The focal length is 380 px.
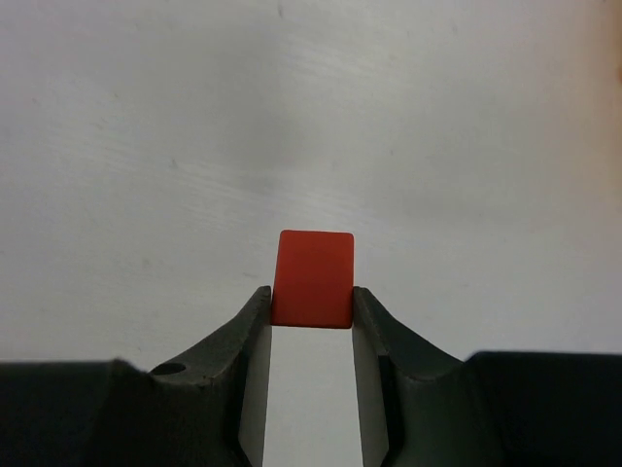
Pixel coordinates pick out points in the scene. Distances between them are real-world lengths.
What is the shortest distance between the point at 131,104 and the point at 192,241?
78 millimetres

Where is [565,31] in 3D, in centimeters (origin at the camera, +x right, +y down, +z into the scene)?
(12.5, -10.5, 19.2)

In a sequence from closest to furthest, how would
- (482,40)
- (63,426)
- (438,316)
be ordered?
(63,426), (482,40), (438,316)

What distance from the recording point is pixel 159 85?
0.182 metres

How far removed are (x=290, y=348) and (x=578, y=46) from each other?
24.3cm

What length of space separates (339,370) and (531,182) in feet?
0.586

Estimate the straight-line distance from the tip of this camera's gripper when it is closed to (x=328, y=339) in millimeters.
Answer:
125

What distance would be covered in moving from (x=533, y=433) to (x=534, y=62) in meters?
0.218

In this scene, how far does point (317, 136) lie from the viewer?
0.202 m

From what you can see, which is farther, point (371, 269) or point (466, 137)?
point (371, 269)

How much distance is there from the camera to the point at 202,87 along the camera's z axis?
0.606ft

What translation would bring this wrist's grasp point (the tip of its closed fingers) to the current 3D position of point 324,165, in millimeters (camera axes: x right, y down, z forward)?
(4, -58, 60)

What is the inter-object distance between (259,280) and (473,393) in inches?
7.94

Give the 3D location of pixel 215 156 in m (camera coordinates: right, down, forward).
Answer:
(-0.054, -0.044, 0.200)

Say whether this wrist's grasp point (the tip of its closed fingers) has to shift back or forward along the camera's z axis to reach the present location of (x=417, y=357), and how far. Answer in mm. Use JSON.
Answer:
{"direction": "back", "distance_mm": 71}

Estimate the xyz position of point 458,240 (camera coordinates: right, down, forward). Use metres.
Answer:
(0.088, 0.001, 0.241)

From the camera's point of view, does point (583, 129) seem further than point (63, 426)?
Yes

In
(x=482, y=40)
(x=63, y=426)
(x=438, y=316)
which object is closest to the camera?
(x=63, y=426)

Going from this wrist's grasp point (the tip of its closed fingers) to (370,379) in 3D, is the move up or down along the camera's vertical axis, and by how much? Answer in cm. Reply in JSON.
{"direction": "down", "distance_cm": 1.8}

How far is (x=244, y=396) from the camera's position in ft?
0.275

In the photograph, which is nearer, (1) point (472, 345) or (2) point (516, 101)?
(2) point (516, 101)

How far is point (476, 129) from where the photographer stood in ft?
0.688

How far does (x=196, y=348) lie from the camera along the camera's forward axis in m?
0.087

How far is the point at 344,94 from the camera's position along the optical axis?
0.636 ft

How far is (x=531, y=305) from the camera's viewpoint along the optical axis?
0.891ft

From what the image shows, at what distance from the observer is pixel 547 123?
0.695ft

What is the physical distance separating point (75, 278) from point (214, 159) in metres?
0.111
